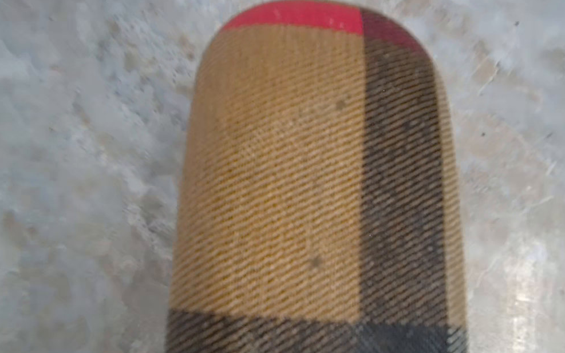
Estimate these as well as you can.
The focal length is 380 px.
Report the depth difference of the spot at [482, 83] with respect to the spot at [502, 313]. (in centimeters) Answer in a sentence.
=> Seen from the camera, the spot at [482, 83] lies further off than the spot at [502, 313] by about 2 cm.
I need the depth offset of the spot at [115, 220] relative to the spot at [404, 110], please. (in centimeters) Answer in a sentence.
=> The difference in camera distance, the spot at [115, 220] minus the spot at [404, 110], is 8 cm.
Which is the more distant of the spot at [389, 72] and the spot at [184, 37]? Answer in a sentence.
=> Between the spot at [389, 72] and the spot at [184, 37], the one lying at greater depth is the spot at [184, 37].
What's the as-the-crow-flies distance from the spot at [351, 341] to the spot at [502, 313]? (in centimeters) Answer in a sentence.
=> The vector from the spot at [351, 341] to the spot at [502, 313] has a length of 10 cm.
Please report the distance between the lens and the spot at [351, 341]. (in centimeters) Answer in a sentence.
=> The distance from the camera to the spot at [351, 341] is 6 cm.
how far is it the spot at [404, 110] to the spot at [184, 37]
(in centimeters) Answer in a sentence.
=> The actual distance between the spot at [404, 110] and the spot at [184, 37] is close to 12 cm.
